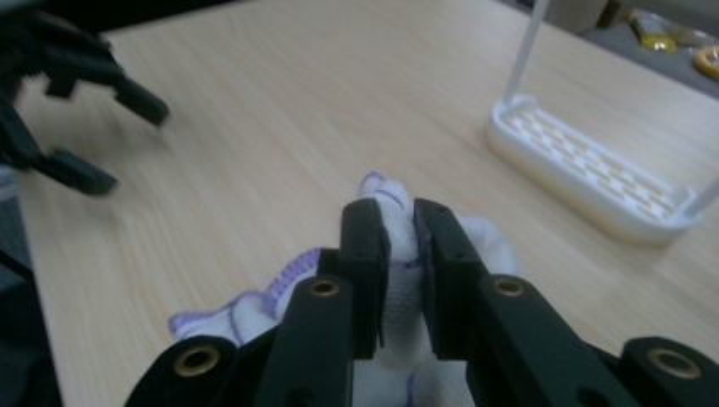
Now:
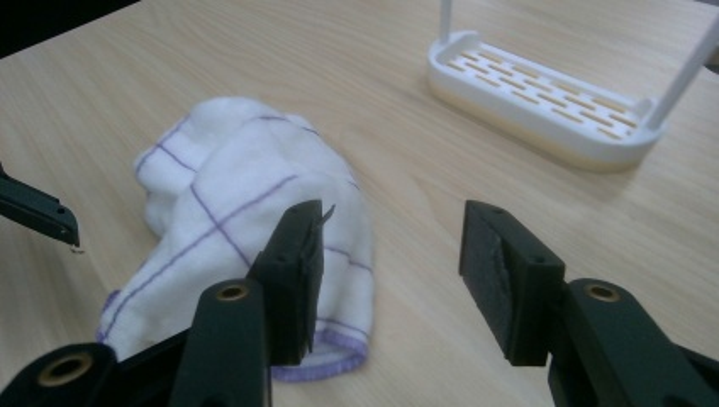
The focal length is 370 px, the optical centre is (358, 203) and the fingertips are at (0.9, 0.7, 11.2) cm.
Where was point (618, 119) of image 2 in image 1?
[655, 201]
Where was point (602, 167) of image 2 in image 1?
[638, 241]
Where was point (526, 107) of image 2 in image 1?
[575, 175]
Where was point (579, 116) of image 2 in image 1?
[621, 191]
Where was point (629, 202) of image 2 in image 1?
[660, 276]
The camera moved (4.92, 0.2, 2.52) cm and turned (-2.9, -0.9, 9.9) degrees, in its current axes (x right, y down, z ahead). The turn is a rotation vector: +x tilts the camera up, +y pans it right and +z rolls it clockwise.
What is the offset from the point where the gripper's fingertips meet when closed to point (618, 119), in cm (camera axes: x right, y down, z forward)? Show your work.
Match in image 1: (655, 201)
Lens distortion: small
With the camera's turn undone = (655, 201) rotated by (2.9, 0.9, -9.9) degrees = (660, 130)
Shift in x = 660 − 618 = 42 px
Pixels from centre = 660 − 358 = 302 px
Depth = (focal length × move right − pixels from centre × move ahead) ÷ shift = (370 × 4.92 − 302 × 2.52) ÷ 42 = (1820.4 − 761.04) ÷ 42 = 1059.36 ÷ 42 = 25.2 cm
Right of the camera ≈ 17.9 cm
Down from the camera ≈ -5.8 cm
Offset = (right, down, depth) − fingertips = (17.9, -5.8, 25.2) − (0.9, 0.7, 11.2) = (17.0, -6.5, 14.0) cm
Is that point where the fingertips would close? no
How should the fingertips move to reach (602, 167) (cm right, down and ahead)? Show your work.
Match in image 1: (638, 241)
Lens distortion: small
With the camera's turn undone = (638, 241) rotated by (2.9, 0.9, -9.9) degrees = (648, 173)
Shift in x = 648 − 602 = 46 px
Pixels from centre = 648 − 358 = 290 px
Depth = (focal length × move right − pixels from centre × move ahead) ÷ shift = (370 × 4.92 − 290 × 2.52) ÷ 46 = (1820.4 − 730.8) ÷ 46 = 1089.6 ÷ 46 = 23.7 cm
Right of the camera ≈ 15.8 cm
Down from the camera ≈ -2.4 cm
Offset = (right, down, depth) − fingertips = (15.8, -2.4, 23.7) − (0.9, 0.7, 11.2) = (14.9, -3.1, 12.5) cm
Is that point where the fingertips would close? no
